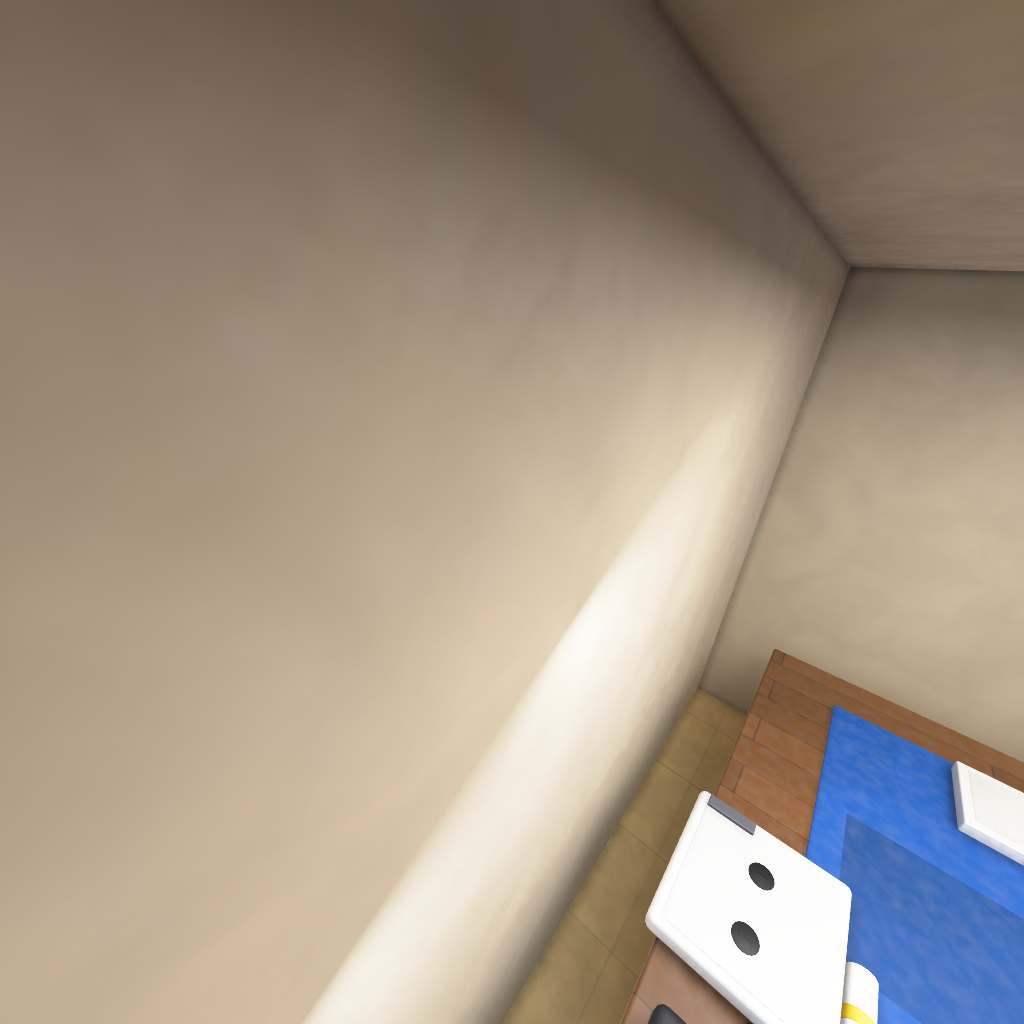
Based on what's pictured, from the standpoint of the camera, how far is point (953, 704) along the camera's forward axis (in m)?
2.109

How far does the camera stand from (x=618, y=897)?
1876mm

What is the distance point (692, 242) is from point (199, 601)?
712 millimetres

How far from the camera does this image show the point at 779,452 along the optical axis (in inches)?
84.66

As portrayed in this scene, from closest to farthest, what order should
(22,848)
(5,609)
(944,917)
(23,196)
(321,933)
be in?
(23,196) < (5,609) < (22,848) < (321,933) < (944,917)

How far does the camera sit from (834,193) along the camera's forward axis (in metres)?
0.899

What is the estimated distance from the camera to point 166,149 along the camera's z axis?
7.49 inches

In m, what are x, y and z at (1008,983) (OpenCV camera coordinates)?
(1.285, 1.221, 1.145)

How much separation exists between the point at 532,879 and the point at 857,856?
3.495ft

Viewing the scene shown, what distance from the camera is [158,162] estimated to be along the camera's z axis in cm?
19.0

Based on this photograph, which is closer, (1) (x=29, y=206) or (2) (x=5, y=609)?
(1) (x=29, y=206)

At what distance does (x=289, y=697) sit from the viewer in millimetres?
341

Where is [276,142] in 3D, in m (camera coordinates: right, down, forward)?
(-0.117, -0.183, 0.219)

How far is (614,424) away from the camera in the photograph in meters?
0.623

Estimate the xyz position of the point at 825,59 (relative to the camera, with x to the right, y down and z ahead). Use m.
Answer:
(0.322, -0.465, 0.455)

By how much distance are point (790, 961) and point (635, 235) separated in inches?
64.68

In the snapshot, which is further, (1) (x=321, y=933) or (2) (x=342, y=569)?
(1) (x=321, y=933)

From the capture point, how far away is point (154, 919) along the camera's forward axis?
31.4cm

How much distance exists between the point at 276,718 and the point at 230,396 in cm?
24.3

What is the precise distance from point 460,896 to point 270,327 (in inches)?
37.45

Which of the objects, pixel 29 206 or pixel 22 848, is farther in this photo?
pixel 22 848

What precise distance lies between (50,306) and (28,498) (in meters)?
0.082

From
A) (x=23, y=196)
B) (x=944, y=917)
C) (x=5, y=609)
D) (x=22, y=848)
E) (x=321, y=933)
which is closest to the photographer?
(x=23, y=196)
